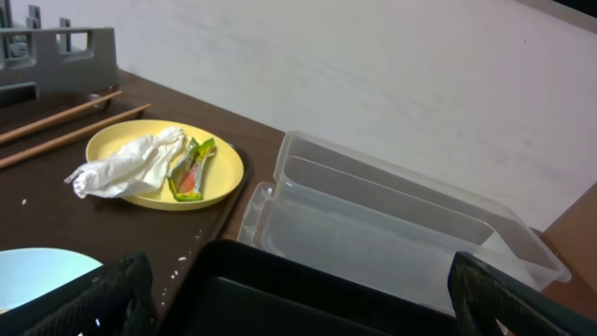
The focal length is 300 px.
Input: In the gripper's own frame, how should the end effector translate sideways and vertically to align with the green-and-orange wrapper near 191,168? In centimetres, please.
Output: left: 13.6 centimeters; down: 9.3 centimeters
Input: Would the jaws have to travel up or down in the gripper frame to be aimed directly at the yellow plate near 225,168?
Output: down
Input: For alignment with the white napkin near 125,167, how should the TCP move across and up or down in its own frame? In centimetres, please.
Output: left: 18.2 centimeters; down: 6.2 centimeters
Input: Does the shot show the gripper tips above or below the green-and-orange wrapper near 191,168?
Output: below
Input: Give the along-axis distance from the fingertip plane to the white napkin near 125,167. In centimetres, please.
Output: 21.7 centimeters
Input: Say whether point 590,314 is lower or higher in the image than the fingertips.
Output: lower
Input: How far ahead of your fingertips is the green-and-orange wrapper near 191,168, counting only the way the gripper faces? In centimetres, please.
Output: 28.0 centimeters
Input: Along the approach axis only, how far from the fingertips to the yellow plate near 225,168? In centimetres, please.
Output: 30.9 centimeters
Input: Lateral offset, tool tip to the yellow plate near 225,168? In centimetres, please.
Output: left: 10.0 centimeters
